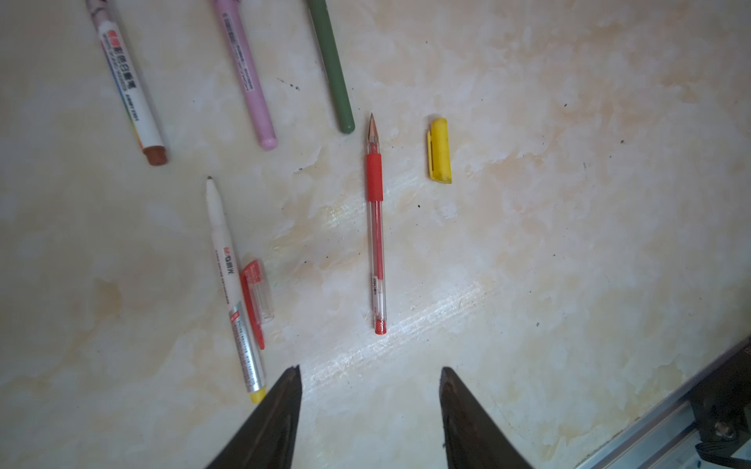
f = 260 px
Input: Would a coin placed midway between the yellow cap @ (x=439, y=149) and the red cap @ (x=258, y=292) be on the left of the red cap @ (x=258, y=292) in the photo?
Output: No.
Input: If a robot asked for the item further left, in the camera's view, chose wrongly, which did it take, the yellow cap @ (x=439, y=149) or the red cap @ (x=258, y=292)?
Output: The yellow cap.
